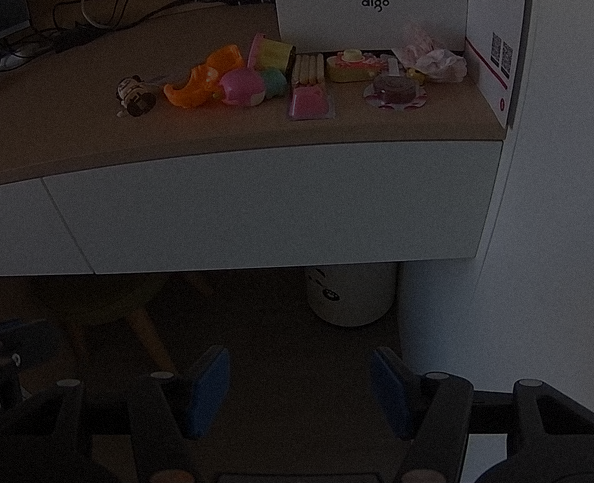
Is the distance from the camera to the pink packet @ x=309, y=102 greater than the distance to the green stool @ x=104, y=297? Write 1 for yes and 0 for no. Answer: 0
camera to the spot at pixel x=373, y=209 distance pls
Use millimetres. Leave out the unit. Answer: 431
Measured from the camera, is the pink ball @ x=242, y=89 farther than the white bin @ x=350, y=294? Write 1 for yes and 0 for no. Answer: 0
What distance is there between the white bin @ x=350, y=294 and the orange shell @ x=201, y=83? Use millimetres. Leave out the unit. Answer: 539
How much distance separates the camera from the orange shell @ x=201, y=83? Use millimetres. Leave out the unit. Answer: 414
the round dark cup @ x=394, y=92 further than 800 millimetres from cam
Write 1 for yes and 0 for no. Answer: 0
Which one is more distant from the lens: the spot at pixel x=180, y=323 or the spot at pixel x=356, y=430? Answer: spot at pixel x=180, y=323
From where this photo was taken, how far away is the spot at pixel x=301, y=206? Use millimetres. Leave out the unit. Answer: 433
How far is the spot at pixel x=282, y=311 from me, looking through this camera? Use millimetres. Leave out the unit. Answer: 1098
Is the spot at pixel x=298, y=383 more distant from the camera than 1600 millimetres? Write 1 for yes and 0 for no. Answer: 0
